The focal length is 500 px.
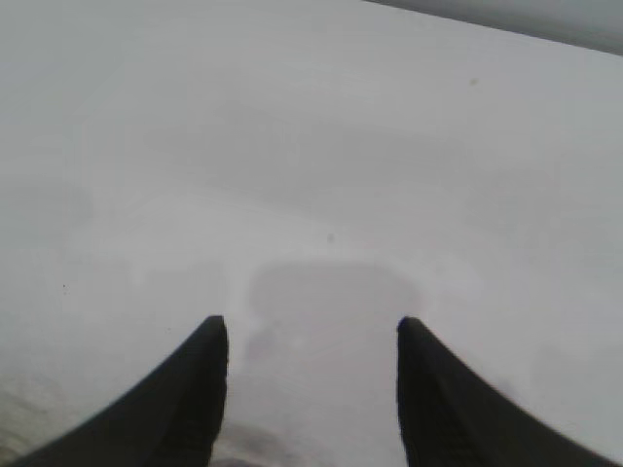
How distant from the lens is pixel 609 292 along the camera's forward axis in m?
0.248

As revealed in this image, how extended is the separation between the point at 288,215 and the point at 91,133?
4.95 inches

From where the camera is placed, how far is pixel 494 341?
0.243m

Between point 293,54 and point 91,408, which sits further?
point 293,54

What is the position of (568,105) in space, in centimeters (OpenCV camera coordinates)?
(15.0, -7.0, 29.9)

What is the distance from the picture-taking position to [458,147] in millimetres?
281

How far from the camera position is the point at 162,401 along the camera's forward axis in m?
0.082

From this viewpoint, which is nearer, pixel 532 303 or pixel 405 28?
pixel 532 303

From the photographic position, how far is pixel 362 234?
26.2cm

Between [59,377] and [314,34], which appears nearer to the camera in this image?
[59,377]

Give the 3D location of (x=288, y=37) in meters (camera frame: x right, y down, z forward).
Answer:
(-0.017, -0.120, 0.324)

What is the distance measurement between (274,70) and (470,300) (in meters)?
0.178

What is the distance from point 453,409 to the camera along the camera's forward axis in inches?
3.24

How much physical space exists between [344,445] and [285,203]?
0.123m

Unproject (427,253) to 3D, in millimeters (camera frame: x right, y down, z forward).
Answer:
(58, 16, 258)

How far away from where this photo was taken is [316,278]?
25.5 cm

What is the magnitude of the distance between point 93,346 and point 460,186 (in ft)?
0.680

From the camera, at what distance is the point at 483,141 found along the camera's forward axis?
0.283 metres

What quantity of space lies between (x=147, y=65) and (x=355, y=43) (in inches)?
5.17

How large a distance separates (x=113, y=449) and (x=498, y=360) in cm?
21.1

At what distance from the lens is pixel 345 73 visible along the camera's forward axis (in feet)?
1.007
